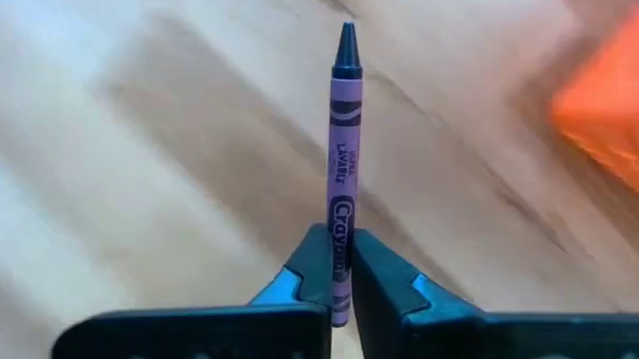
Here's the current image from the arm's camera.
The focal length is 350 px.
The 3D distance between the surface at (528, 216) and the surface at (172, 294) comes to 13.8 cm.
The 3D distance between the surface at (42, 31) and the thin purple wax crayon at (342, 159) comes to 11.4 cm.
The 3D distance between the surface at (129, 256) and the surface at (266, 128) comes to 7.4 cm.
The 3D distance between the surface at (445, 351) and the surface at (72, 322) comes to 15.7 cm.
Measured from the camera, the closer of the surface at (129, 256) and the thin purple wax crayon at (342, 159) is the thin purple wax crayon at (342, 159).
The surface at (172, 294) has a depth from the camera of 13.8 cm.
